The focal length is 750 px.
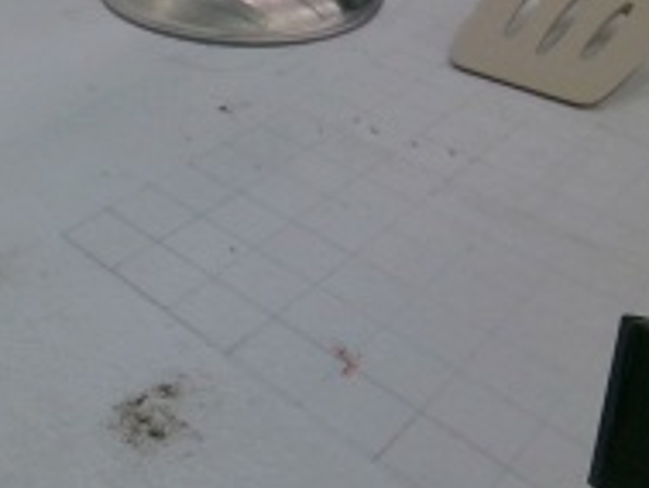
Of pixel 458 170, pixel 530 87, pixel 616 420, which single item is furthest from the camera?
pixel 530 87

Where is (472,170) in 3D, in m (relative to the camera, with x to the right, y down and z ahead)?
(0.052, -0.026, 0.293)

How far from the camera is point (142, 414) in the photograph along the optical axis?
18.1 centimetres

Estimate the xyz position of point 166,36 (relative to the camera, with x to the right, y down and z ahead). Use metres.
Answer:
(-0.075, -0.098, 0.353)

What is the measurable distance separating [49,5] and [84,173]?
15.5 centimetres

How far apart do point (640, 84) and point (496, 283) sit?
172mm

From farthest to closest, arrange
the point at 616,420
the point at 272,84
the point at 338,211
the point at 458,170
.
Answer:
the point at 272,84, the point at 458,170, the point at 338,211, the point at 616,420

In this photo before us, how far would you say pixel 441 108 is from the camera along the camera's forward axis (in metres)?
0.329

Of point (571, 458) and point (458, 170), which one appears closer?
point (571, 458)

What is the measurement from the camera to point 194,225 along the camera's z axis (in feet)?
0.801

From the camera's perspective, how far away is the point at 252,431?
0.183 metres

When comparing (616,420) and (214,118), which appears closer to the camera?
(616,420)

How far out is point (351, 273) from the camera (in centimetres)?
23.7

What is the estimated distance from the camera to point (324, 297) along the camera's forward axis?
0.226 metres

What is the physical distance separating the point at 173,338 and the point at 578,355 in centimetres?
11.2

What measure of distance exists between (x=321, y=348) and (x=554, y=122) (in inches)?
6.73

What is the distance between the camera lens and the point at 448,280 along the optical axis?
0.241 m

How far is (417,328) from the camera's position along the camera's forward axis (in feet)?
0.729

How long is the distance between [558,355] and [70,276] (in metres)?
0.141

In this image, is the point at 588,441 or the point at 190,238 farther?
the point at 190,238

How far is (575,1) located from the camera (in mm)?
383

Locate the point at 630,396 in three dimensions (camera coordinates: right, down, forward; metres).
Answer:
(0.037, 0.019, 0.100)

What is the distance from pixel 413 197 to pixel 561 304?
0.062 m
